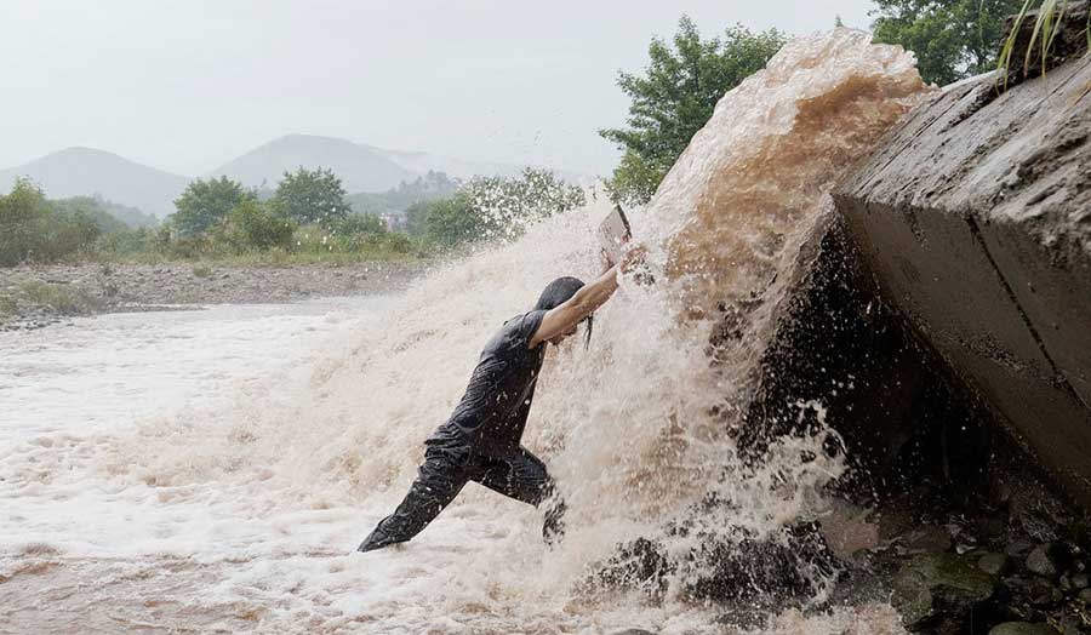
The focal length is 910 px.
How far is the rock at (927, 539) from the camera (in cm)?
377.9
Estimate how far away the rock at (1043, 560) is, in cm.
341.2
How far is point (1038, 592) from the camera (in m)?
3.316
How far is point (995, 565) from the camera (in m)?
3.484
